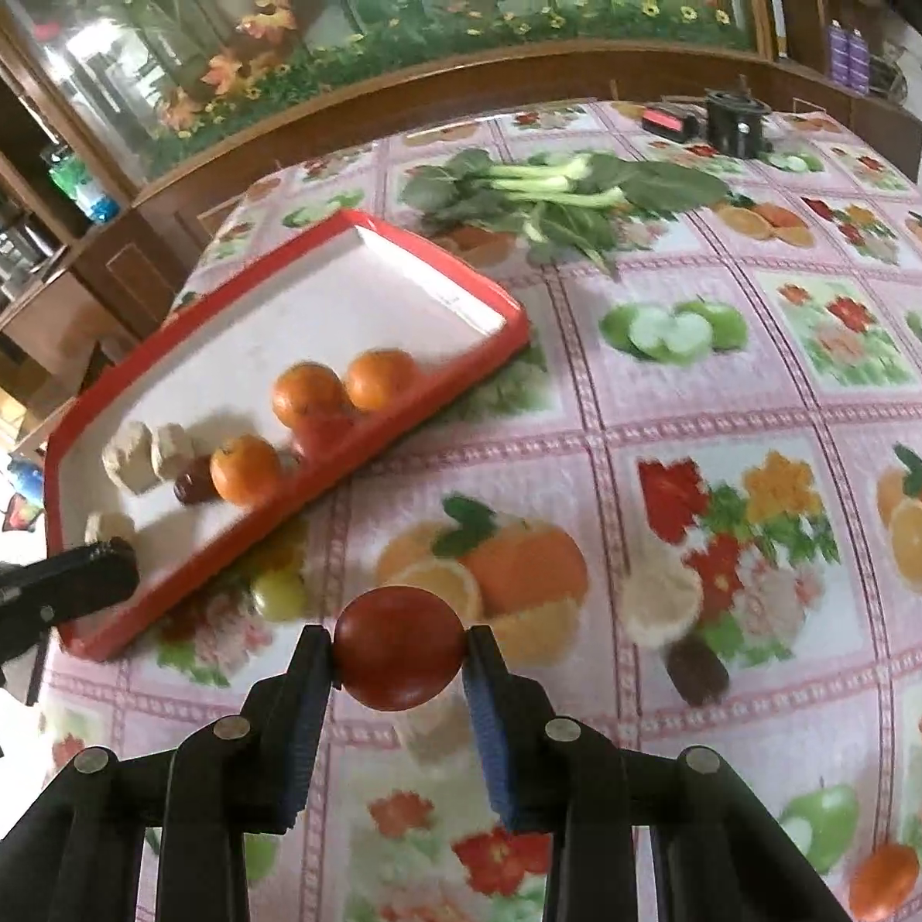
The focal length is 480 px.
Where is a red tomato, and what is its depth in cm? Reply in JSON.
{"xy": [401, 644], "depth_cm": 10.6}
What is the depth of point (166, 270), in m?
1.153
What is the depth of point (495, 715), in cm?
8.1
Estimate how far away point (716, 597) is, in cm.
14.9
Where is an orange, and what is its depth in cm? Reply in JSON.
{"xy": [530, 563], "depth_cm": 18.3}
